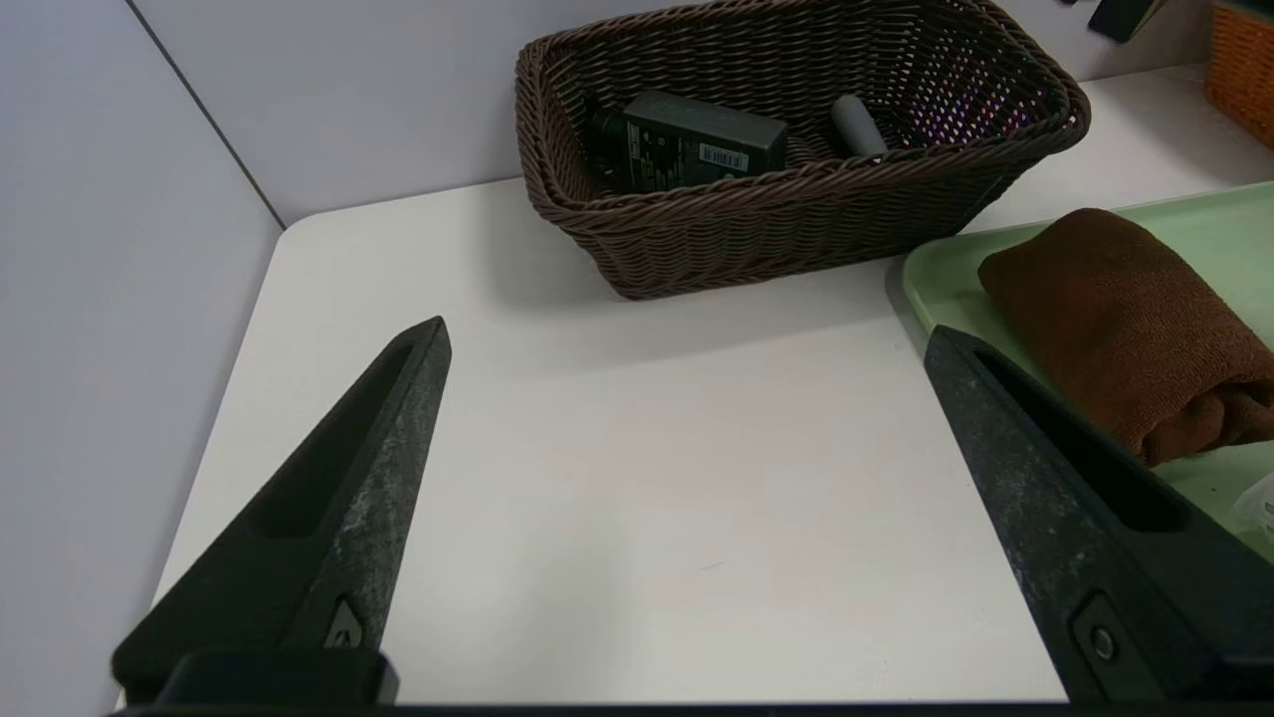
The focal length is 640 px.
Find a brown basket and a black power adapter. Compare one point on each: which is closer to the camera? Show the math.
Brown basket: at (796, 213), depth ≈ 34.4 cm
Black power adapter: at (697, 140), depth ≈ 38.7 cm
Depths: 34.4 < 38.7
Closer: brown basket
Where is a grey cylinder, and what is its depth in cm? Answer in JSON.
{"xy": [856, 123], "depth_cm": 44.1}
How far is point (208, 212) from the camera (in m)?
0.427
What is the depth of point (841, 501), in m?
0.310
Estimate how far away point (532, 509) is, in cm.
32.8
